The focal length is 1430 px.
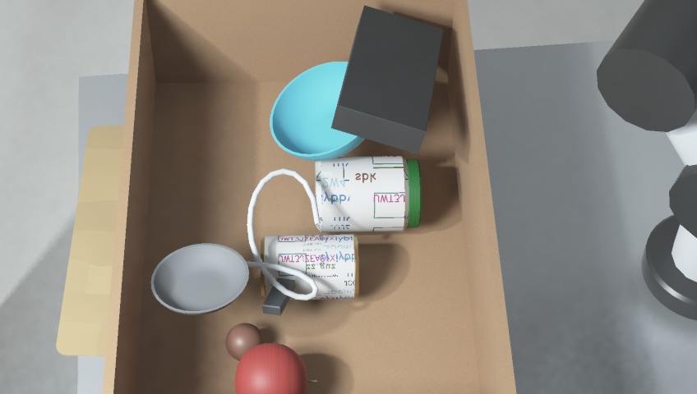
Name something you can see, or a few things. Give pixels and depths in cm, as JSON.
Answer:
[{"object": "bowl", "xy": [311, 115], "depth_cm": 172.3}]

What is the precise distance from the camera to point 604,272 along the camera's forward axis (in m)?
1.684

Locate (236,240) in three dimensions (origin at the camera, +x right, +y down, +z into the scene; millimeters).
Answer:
(-133, 51, 1700)

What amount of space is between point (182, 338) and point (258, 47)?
408mm

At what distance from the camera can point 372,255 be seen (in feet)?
5.543

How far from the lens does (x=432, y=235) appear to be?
1710 millimetres

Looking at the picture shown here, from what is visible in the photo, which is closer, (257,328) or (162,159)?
(257,328)

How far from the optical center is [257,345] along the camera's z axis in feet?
5.012

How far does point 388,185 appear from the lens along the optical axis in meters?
1.648

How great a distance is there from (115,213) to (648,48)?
67.7 centimetres

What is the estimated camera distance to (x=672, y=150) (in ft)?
5.921

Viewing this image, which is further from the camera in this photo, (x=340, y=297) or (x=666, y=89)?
(x=340, y=297)

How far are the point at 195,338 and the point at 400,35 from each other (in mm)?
429

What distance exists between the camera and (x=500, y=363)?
1416 mm

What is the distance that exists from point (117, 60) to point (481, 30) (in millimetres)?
747

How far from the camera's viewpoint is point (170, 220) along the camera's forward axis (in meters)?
1.716

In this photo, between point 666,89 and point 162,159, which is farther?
point 162,159

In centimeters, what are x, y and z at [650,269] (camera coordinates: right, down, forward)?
(34.9, 8.4, 165.0)
